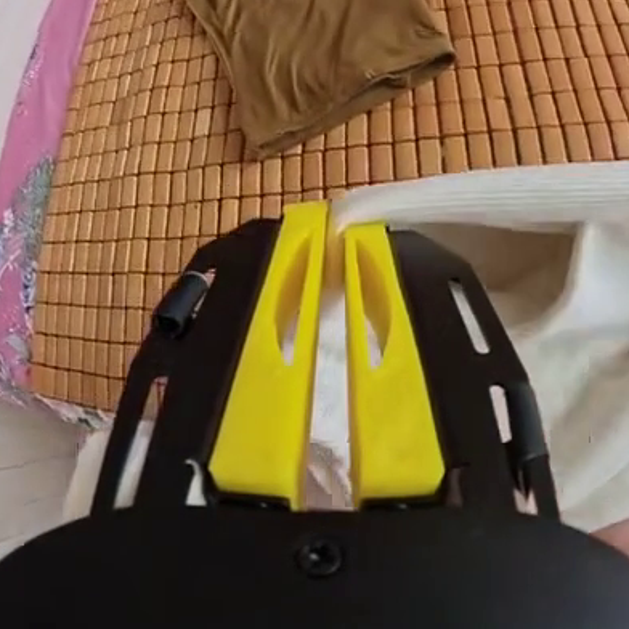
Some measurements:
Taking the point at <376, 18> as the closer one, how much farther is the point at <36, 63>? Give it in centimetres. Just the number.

21.4

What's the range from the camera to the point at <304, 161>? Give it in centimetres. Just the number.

46.3

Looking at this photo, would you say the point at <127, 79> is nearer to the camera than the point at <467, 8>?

No

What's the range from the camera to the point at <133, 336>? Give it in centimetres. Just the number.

51.3

